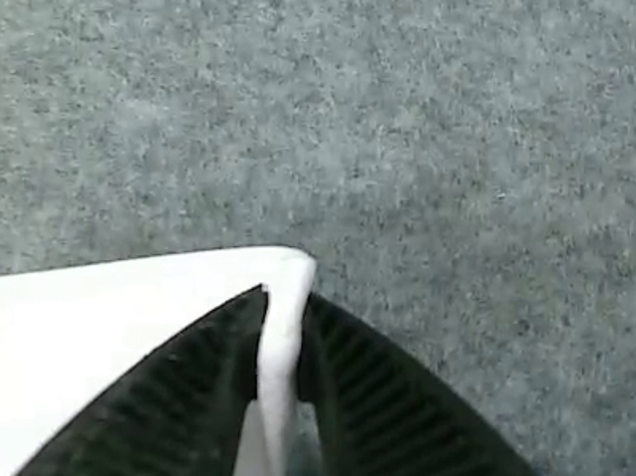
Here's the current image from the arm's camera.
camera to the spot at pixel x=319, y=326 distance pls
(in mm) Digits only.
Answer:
128
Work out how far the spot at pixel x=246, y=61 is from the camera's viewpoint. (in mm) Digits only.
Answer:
196
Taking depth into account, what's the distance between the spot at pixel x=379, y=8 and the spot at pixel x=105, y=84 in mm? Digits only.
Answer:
78
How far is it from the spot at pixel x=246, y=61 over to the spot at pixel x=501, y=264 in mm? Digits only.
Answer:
88
